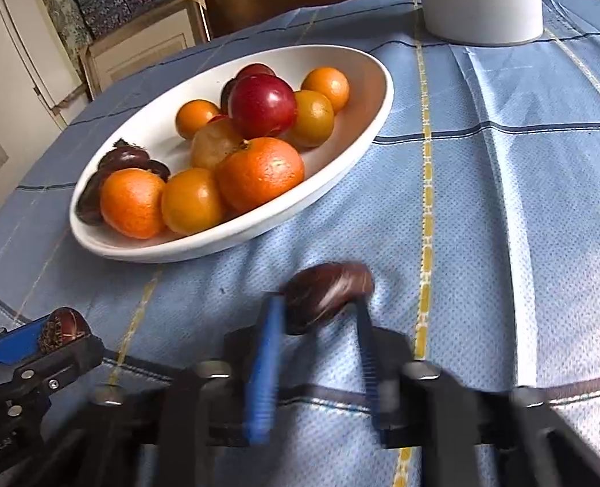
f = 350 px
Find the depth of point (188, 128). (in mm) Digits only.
265

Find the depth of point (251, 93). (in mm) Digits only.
178

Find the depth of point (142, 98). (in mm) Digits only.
470

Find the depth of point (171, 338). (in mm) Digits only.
174

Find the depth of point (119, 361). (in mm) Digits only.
174

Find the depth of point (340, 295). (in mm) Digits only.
122

